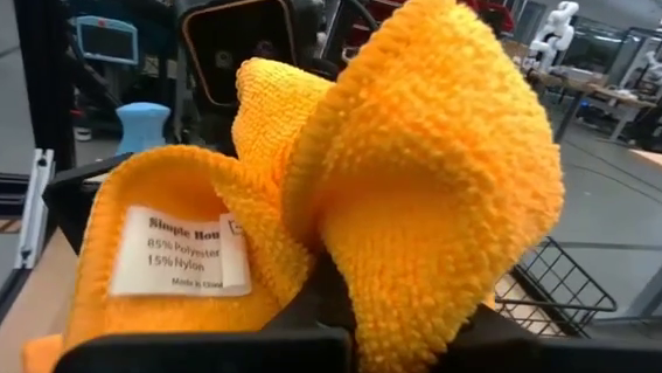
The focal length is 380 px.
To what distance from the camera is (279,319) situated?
0.201ft

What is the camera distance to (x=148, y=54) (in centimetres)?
228.6

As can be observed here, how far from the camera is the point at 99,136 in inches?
87.03

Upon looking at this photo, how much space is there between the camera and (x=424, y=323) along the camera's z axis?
62 mm

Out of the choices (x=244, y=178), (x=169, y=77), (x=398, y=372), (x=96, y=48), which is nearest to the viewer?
(x=398, y=372)

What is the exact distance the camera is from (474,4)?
13.008 feet

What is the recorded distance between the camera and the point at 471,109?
0.214ft

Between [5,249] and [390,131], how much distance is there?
58.8 centimetres

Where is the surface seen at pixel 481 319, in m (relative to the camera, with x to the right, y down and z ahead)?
(0.025, 0.022, 0.062)

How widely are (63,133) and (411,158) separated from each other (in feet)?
1.844

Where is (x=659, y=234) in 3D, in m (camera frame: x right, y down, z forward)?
(2.629, 0.384, 2.944)

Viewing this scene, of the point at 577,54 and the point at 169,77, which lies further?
the point at 577,54

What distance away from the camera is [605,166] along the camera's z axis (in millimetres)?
4112

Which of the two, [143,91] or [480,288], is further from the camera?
[143,91]

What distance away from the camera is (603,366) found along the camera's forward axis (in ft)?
0.114

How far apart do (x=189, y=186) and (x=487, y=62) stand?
0.273 feet

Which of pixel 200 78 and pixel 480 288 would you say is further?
pixel 200 78

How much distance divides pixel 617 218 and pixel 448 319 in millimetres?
3843

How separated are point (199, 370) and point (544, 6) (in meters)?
5.609

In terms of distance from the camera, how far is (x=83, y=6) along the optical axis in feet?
6.494

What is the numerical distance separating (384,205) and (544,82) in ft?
12.117

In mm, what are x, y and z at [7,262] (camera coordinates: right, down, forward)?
(-389, 91, 458)

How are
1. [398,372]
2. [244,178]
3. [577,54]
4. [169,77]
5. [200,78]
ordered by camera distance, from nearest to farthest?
[398,372] → [244,178] → [200,78] → [169,77] → [577,54]
